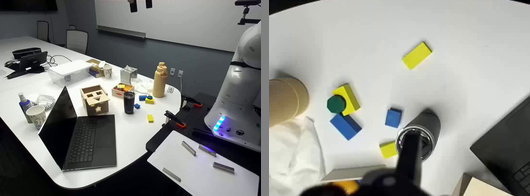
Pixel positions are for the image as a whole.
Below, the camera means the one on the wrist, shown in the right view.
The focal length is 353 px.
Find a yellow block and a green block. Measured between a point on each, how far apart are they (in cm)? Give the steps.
Yellow block: at (417, 56), depth ≈ 74.0 cm
Green block: at (335, 103), depth ≈ 76.0 cm
Difference across the image ≈ 20.3 cm
Depth difference = 76.0 − 74.0 = 2.0 cm
Total distance = √(difference across the image² + depth difference²) = √(20.3² + 2.0²) = 20.4 cm
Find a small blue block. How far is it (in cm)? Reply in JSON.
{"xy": [393, 117], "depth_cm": 77.1}
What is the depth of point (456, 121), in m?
0.766
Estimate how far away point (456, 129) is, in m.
0.771
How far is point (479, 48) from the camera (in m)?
0.729
